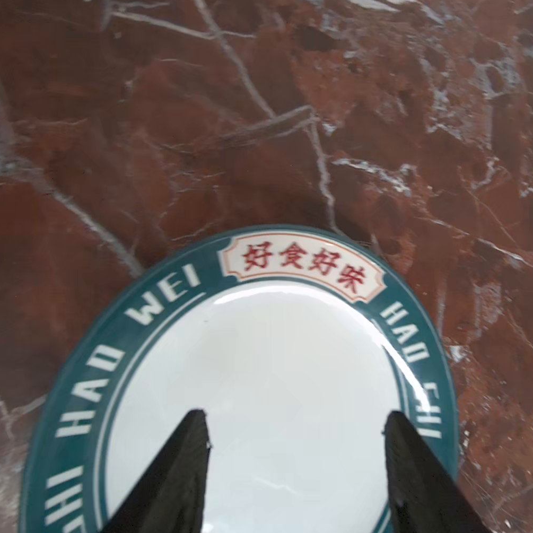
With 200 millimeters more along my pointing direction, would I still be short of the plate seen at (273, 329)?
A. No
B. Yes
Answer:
A. No
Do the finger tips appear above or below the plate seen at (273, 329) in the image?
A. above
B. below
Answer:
B. below
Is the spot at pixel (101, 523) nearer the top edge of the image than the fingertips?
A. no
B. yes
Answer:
A. no
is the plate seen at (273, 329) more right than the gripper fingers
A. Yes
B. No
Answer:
B. No
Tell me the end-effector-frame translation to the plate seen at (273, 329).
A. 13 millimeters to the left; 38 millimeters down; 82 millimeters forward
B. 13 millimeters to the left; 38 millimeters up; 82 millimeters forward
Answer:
A. 13 millimeters to the left; 38 millimeters down; 82 millimeters forward
